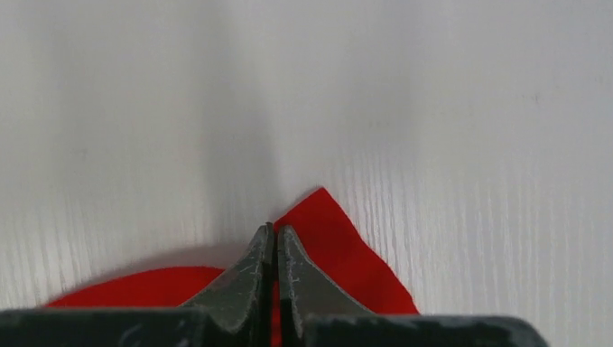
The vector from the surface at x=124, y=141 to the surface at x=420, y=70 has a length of 0.116 m.
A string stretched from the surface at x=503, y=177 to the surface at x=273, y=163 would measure 0.091 m.
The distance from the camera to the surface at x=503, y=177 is 0.159 m.
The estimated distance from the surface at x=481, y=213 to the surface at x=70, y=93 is 0.165 m.
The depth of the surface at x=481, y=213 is 0.159 m.
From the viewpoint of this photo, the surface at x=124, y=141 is 0.143 m away.
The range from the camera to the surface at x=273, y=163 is 0.149 m.
